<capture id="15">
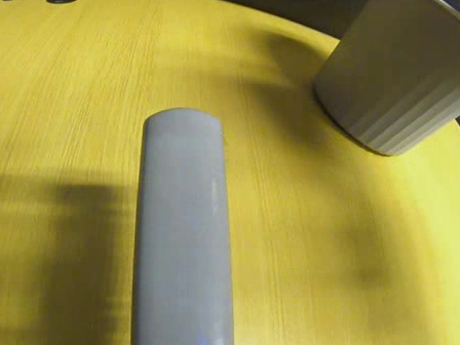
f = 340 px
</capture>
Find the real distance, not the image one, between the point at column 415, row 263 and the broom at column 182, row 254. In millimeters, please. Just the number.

339

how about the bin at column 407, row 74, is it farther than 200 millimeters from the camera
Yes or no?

Yes.

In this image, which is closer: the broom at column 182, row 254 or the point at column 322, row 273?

broom at column 182, row 254

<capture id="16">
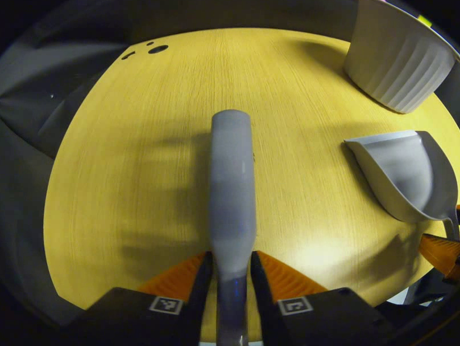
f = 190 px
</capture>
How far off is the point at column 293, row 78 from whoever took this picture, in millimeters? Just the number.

247

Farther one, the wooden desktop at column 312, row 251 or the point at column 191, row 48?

point at column 191, row 48

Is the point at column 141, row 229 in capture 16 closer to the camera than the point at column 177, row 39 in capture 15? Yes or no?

Yes.

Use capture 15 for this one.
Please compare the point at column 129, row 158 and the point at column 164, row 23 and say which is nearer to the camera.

point at column 129, row 158

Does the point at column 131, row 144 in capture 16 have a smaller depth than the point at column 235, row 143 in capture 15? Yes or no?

Yes.

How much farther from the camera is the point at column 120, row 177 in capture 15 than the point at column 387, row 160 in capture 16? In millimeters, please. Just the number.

84

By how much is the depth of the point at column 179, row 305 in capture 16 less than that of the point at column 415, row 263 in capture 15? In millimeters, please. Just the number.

272

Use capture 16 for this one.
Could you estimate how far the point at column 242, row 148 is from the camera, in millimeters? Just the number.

143

